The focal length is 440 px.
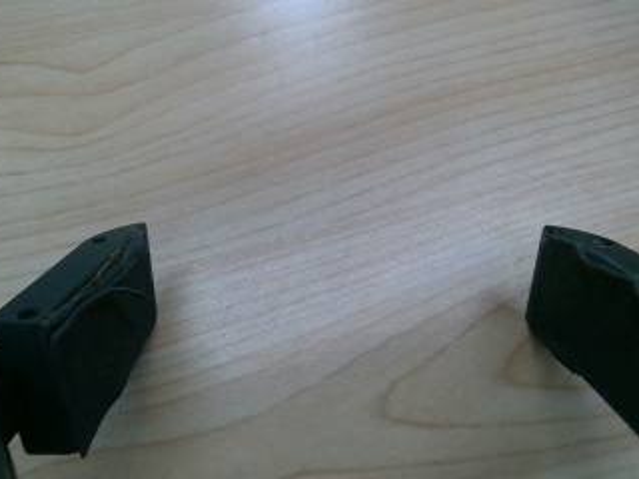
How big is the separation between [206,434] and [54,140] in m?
0.09

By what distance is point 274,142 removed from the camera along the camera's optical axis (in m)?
0.12

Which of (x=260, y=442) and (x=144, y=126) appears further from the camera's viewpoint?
(x=144, y=126)

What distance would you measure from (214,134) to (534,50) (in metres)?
0.10

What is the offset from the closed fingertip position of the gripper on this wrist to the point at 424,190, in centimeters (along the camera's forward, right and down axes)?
(0.1, 2.3, -2.0)

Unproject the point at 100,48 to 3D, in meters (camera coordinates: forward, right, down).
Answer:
(0.133, -0.069, -0.060)

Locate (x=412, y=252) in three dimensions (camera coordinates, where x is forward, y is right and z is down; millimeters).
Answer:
(107, 22, 3)

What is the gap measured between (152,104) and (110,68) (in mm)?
21

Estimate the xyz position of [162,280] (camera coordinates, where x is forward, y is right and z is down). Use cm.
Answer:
(10.1, -3.7, 1.0)

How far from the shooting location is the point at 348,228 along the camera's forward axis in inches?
4.29

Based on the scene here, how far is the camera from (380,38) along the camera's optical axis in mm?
138

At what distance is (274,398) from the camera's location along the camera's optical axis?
3.57 inches

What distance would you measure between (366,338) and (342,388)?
1.2 cm

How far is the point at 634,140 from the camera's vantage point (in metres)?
0.12

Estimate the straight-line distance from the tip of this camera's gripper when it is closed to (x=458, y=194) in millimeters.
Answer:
37

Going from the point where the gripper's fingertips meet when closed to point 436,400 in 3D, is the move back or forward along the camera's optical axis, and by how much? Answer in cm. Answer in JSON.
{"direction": "back", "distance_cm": 2.2}

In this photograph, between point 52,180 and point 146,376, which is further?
point 52,180

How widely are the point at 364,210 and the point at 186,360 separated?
0.183 ft

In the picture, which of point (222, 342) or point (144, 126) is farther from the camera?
point (144, 126)

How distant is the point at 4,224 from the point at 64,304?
6.4cm

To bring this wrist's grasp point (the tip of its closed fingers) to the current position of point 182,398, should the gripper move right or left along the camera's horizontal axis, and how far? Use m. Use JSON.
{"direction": "left", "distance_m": 0.033}

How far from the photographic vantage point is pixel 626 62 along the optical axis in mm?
138

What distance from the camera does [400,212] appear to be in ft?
0.36

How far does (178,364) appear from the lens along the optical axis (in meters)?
0.09

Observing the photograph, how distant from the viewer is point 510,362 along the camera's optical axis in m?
0.10
